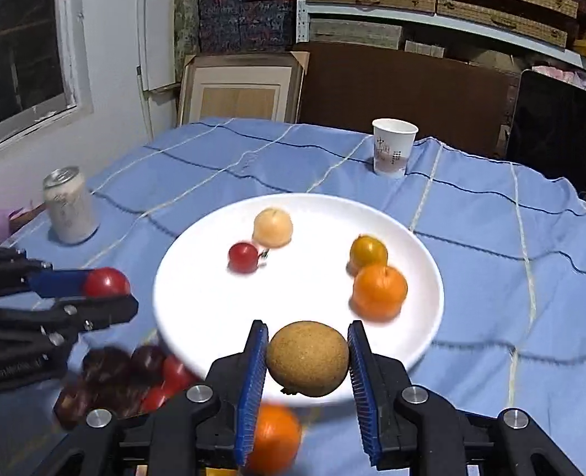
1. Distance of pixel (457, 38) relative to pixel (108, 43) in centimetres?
roughly 146 cm
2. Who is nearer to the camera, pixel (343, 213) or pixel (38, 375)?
pixel (38, 375)
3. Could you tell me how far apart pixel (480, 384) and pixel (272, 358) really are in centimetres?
roughly 21 cm
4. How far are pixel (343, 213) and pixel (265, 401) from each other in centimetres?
roughly 24 cm
